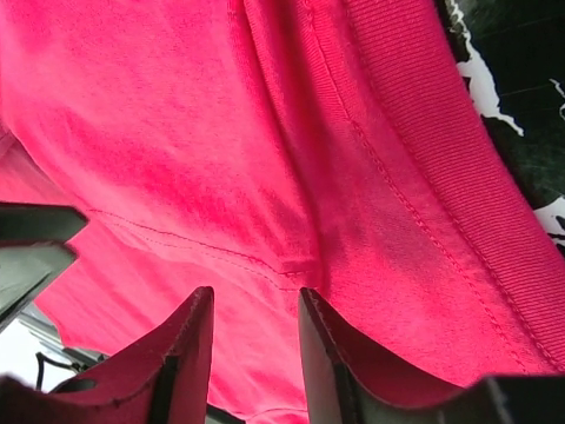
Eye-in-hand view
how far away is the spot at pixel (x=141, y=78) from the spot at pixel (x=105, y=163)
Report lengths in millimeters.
approx. 52 mm
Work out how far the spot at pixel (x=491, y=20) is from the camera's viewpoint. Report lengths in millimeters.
approx. 95 mm
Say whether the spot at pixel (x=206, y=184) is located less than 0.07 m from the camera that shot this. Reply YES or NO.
NO
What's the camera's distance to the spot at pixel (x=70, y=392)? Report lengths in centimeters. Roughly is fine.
approx. 6 cm
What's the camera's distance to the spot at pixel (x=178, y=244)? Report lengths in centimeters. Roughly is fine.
approx. 19 cm
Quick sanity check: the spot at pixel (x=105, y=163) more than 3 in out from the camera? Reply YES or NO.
YES
